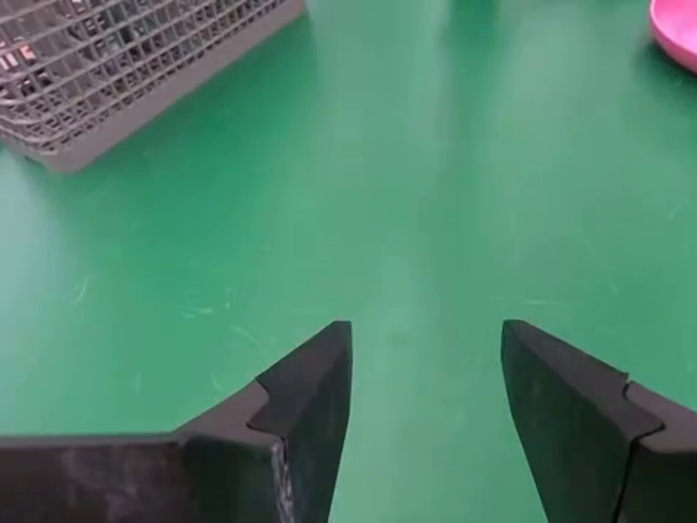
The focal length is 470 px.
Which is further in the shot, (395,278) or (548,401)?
(395,278)

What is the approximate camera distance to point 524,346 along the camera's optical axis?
89mm

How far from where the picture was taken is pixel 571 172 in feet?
1.044

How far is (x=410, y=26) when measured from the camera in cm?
46.9

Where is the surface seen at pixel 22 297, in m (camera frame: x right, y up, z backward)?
(-0.196, -0.022, -0.301)

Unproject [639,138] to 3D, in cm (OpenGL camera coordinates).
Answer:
(21.7, 9.2, -33.2)

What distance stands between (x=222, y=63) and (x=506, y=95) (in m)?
0.259

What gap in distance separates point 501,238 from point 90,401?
24.7cm

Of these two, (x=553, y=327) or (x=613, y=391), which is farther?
(x=553, y=327)

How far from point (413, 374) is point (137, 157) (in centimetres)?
27.5

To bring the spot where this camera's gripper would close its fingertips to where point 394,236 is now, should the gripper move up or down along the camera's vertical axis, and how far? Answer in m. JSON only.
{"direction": "up", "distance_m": 0.036}

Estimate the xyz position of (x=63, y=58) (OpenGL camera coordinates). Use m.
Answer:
(-0.190, 0.136, -0.332)

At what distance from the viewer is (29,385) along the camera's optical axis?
0.261 m

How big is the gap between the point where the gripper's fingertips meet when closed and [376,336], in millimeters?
149

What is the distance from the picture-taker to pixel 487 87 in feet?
1.282

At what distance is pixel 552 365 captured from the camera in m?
0.079

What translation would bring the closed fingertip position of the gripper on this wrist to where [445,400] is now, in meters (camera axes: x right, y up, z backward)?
(0.028, -0.049, -0.121)

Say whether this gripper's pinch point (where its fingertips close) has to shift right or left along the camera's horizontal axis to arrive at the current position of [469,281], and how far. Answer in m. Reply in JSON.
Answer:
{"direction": "right", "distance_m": 0.052}

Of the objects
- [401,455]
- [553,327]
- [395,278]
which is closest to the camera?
[401,455]

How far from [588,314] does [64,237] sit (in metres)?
0.334

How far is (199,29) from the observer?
410 mm

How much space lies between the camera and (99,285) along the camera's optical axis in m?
0.300

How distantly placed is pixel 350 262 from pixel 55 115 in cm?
23.3

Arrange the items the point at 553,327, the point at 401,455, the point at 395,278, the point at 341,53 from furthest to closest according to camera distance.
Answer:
the point at 341,53 > the point at 395,278 > the point at 553,327 > the point at 401,455

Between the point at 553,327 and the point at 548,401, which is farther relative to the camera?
the point at 553,327

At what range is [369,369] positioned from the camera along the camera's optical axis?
0.801 feet

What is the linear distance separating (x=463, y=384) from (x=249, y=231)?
0.168 m
